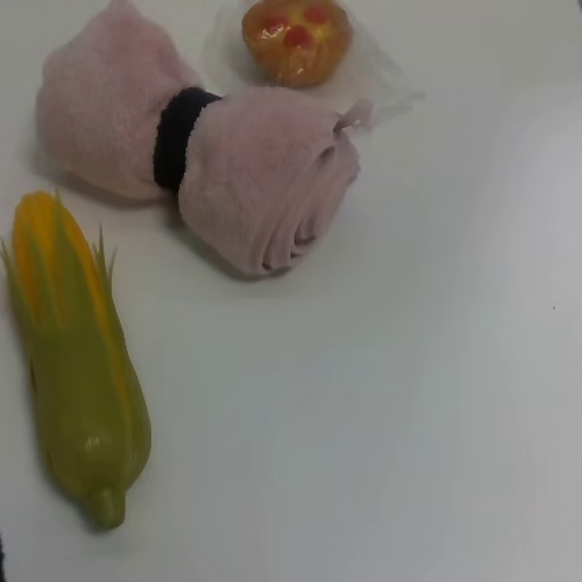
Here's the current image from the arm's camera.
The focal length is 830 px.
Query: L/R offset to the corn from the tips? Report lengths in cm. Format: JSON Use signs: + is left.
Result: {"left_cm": 11.3}
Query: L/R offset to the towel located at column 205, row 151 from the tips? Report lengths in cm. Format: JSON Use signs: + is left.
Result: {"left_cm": 5.6}
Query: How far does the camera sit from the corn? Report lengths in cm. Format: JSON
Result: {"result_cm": 38.8}
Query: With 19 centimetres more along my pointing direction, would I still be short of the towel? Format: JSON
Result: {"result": true}
